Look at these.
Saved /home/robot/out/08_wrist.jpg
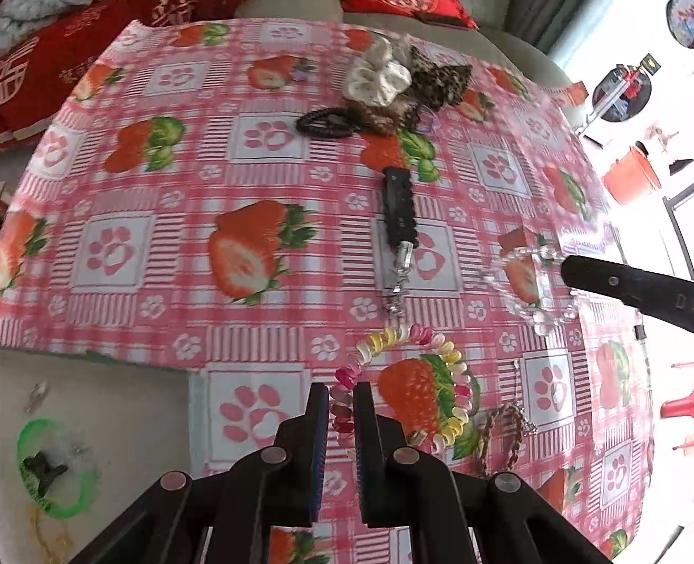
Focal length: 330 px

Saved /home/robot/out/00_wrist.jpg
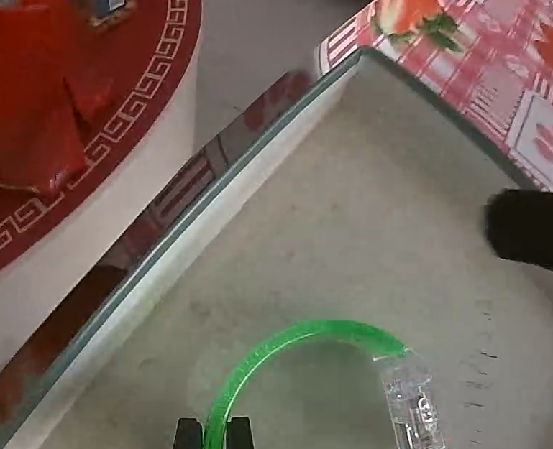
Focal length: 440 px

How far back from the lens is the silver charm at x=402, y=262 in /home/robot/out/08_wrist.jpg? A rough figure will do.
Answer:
about 259 millimetres
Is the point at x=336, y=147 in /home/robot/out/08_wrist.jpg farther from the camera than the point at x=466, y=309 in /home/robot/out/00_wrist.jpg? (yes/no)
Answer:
yes
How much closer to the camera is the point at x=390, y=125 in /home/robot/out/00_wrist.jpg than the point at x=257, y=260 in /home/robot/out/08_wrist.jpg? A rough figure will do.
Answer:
63 millimetres
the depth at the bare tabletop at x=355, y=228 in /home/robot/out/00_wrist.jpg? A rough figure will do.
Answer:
about 162 millimetres
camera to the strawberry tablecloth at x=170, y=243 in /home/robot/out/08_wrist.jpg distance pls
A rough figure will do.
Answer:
about 228 millimetres
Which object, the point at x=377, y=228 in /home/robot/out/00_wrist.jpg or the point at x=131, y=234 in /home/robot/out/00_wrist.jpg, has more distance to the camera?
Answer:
the point at x=377, y=228 in /home/robot/out/00_wrist.jpg
